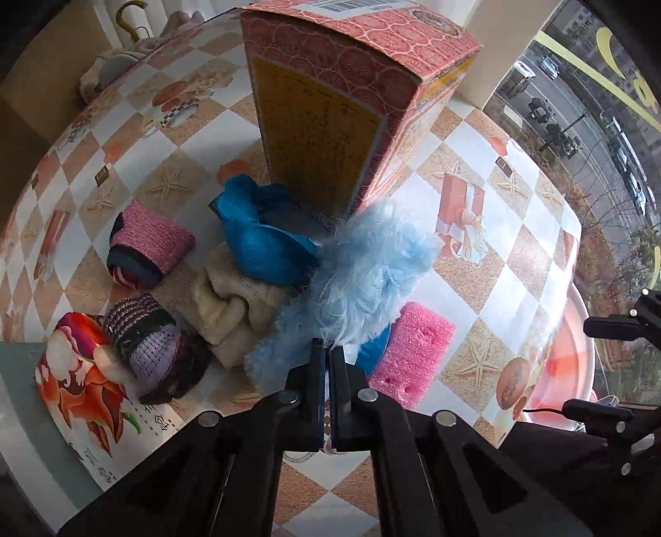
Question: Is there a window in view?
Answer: Yes, a window on the right looks out over a street.

Question: How far is the pink knitted roll near x=153, y=244 from where the picture was taken in inches? Format: JSON
Answer: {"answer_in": 5.7}

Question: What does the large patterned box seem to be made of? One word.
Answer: Cardboard

Question: closer to camera: the spot at pixel x=186, y=325 or the bright blue cloth near x=265, y=244? Format: JSON
Answer: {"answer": "bright blue cloth near x=265, y=244"}

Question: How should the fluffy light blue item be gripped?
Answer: Gently, around its middle

